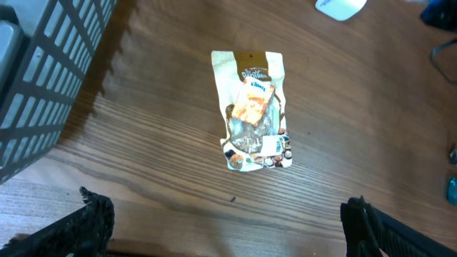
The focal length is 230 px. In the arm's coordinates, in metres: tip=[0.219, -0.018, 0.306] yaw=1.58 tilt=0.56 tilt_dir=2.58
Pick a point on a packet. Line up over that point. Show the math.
Packet: at (248, 71)
Where the gripper would land: (168, 149)
Offset right in the image: about 0.140 m
Offset up in the image: about 0.144 m
Image right, in the arm's axes = (cos(yaw), sin(yaw)) = (cos(1.58), sin(1.58)) = (-0.009, 1.000)
Image up, in the arm's axes = (-sin(yaw), cos(yaw)) = (-1.000, -0.009)
Move = offset right * image right + offset up * image up = 0.140 * (-0.009, 1.000) + 0.144 * (-1.000, -0.009) = (-0.145, 0.139) m
Goal = tip + move = (0.219, -0.018) + (-0.145, 0.139) = (0.074, 0.121) m
Length of the move = sqrt((-0.145)^2 + 0.139^2) = 0.201 m
Lined up before the move (within 0.02 m)? 0.201 >= 0.02, so no
